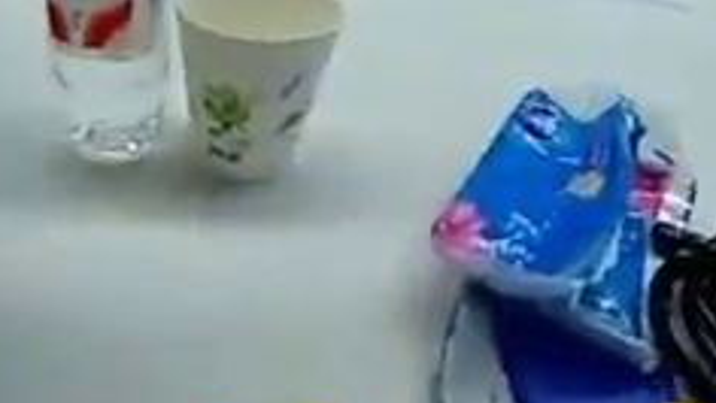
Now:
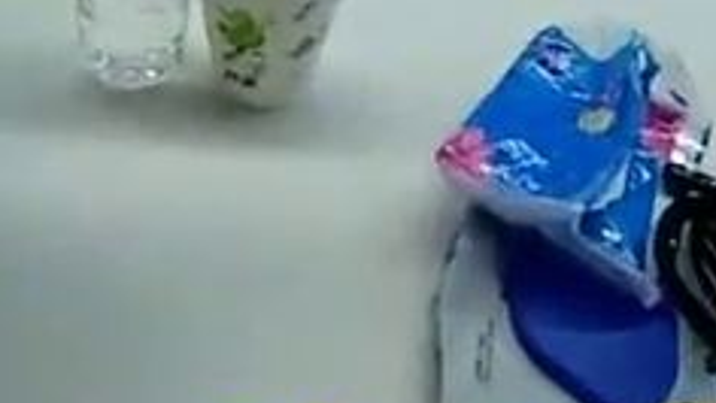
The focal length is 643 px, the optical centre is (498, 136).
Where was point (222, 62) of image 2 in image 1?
[207, 137]
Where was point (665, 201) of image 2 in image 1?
[656, 261]
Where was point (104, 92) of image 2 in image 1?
[84, 165]
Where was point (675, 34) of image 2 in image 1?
[658, 92]
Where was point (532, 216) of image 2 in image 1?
[530, 292]
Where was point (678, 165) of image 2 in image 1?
[666, 224]
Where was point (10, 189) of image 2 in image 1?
out of view
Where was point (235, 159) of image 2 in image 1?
[223, 236]
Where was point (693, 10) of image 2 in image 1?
[668, 58]
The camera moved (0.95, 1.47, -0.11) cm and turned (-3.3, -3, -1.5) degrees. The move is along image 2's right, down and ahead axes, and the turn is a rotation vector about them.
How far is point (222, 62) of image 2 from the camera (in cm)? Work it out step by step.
In image 1: (207, 137)
Lens distortion: too large to triangulate
Depth by eye ≈ 26.8 cm
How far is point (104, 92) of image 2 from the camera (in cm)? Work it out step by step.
In image 1: (84, 165)
Lens distortion: too large to triangulate
Depth by eye ≈ 26.2 cm
